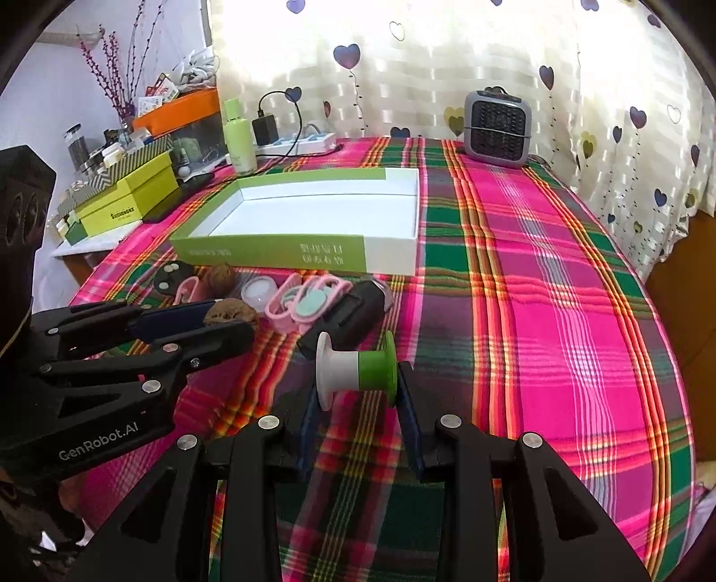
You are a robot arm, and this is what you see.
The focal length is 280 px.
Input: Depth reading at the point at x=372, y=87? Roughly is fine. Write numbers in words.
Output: Forty-eight centimetres.
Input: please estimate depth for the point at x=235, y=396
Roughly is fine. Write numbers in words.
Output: Fifteen centimetres.
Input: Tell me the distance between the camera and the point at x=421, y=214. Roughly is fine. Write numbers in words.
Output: Twenty-seven centimetres.
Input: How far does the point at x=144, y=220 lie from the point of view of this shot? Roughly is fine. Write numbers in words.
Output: Thirty-eight centimetres.
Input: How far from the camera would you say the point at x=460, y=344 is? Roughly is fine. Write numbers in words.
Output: Sixteen centimetres.
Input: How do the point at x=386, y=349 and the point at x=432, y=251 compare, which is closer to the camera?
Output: The point at x=386, y=349.
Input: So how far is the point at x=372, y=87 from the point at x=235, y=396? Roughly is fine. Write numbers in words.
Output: Sixty-three centimetres.
